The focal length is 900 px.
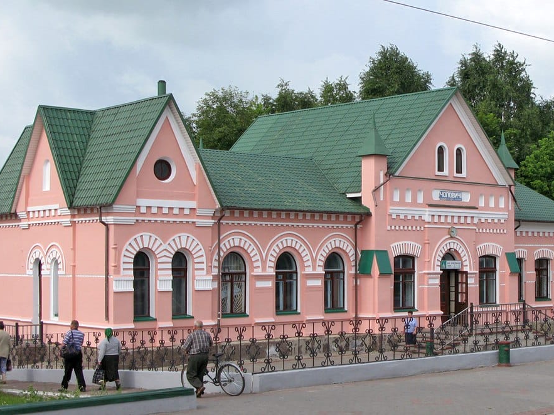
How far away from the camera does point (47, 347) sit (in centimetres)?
2410

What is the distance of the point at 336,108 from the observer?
110 ft

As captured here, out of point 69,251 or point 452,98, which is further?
point 452,98

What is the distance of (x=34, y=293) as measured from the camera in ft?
85.5

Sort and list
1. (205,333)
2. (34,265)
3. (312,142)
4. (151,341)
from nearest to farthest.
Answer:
1. (205,333)
2. (151,341)
3. (34,265)
4. (312,142)

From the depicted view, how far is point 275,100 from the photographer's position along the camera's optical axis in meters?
60.3

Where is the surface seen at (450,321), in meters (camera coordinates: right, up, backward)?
(5.24, -3.47, -27.13)

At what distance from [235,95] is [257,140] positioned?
26.2 metres

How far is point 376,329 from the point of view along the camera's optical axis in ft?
90.9

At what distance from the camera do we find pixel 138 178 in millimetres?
23123

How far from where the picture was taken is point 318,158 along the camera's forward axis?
30943 millimetres

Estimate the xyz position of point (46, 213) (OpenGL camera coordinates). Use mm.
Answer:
(-6421, -166, -25084)

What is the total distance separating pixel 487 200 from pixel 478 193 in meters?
0.63

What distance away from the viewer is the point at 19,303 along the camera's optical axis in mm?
26687

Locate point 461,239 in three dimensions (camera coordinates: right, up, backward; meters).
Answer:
(6.19, -1.06, -30.09)

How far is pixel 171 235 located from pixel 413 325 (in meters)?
7.30

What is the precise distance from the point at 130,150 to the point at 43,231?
4110 millimetres

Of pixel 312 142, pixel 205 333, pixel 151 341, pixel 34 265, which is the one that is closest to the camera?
pixel 205 333

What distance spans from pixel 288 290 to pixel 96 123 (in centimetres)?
748

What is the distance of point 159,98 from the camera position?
2387 cm

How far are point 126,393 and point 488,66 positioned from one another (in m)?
52.4

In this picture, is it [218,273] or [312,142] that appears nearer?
[218,273]
